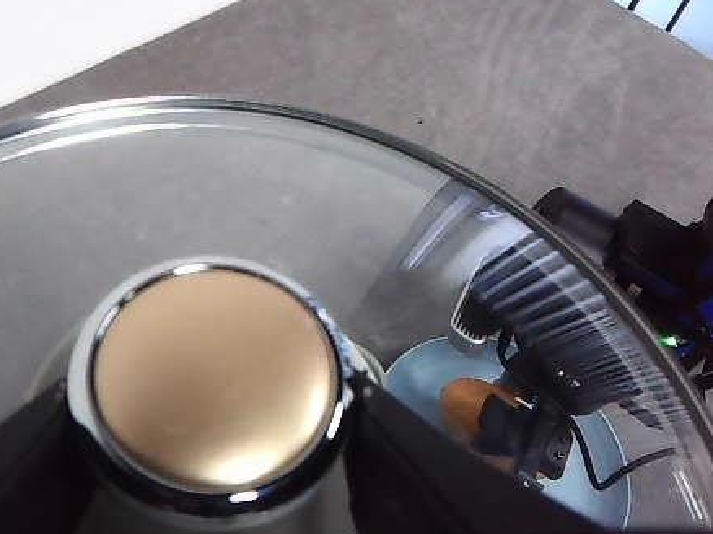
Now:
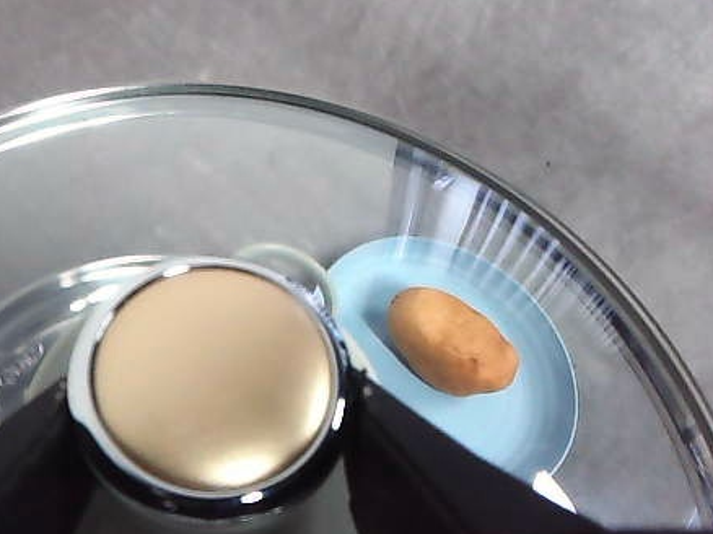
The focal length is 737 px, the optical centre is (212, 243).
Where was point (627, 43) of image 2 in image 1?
[693, 157]
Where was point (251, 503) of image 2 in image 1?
moved
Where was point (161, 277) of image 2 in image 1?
moved
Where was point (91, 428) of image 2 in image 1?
moved
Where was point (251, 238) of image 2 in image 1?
hidden
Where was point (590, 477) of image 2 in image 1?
out of view
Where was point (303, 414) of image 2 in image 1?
moved
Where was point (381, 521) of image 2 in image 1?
on the gripper
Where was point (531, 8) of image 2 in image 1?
[596, 128]
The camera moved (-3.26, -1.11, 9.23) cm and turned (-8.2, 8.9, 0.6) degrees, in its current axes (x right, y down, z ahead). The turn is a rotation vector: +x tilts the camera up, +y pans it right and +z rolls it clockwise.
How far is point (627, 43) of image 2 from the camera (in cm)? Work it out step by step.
In image 1: (693, 157)
Lens distortion: small
Without the rotation = (693, 157) rotated by (8.2, -8.9, -0.6) degrees = (552, 55)
Shift in x = 552 - 627 = -75 px
Pixels from centre = 552 - 212 = 340 px
Depth = (focal length × move right - pixels from centre × move ahead) / shift = (737 × (-3.26) - 340 × 9.23) / (-75) = (-2402.62 - 3138.2) / (-75) = -5540.82 / (-75) = 73.9 cm
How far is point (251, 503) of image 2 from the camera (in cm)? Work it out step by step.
In image 1: it moved, so can't triangulate
Depth by eye ≈ 9.6 cm
